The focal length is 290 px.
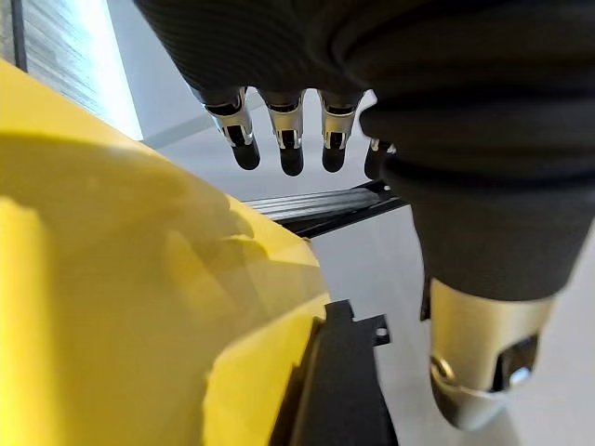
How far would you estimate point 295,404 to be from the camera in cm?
13.1

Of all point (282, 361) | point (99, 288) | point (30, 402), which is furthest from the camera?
point (282, 361)

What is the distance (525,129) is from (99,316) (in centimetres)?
9.5

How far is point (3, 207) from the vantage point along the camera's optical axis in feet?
0.206

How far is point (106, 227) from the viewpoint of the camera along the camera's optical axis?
81mm

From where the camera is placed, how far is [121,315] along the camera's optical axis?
0.076 meters

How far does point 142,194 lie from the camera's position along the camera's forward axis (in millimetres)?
98

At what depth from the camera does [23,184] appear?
6.8 centimetres

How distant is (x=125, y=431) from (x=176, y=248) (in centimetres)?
5.5

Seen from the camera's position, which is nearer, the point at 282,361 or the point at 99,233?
the point at 99,233

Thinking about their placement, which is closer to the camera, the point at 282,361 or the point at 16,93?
the point at 16,93

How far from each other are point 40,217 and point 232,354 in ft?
0.238

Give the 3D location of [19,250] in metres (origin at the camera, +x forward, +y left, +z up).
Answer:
(0.062, 0.061, -0.002)

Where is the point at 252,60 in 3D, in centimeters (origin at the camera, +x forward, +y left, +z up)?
(7.5, 1.3, 4.6)

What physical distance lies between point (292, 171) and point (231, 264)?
0.099 meters

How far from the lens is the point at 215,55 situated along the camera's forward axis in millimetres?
75

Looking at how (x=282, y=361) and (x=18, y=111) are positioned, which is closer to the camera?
(x=18, y=111)

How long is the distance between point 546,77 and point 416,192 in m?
0.026

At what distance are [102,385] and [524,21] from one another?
0.101 m

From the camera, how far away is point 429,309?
0.080 metres

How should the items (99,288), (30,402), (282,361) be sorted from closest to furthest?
(30,402), (99,288), (282,361)

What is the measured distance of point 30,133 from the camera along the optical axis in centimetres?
7.5

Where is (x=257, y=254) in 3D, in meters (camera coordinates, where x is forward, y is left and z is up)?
(0.160, 0.025, -0.008)
